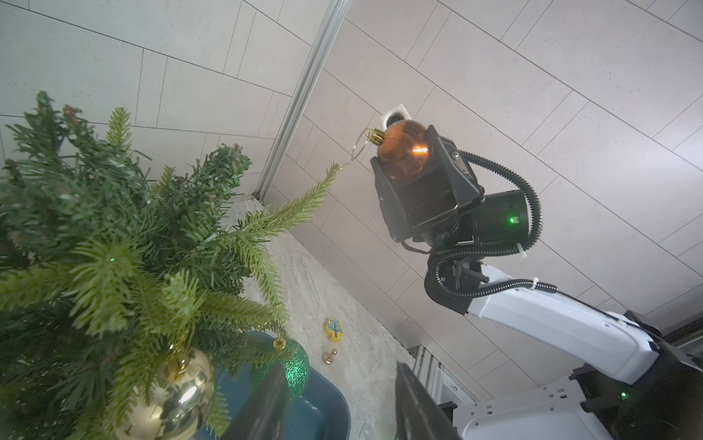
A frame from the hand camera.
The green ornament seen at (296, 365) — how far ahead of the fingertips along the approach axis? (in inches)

3.4in

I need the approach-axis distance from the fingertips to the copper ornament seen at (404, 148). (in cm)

15.8cm

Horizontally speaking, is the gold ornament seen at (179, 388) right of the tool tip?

no

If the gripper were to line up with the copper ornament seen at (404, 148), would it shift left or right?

right

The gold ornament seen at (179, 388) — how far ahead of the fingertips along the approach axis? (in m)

0.028m

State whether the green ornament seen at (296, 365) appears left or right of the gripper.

left

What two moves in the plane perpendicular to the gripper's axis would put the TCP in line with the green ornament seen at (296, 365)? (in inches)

left by 1.6in / down by 4.5in

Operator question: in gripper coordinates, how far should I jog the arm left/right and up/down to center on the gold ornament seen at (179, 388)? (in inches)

left by 3.8in / down by 2.2in

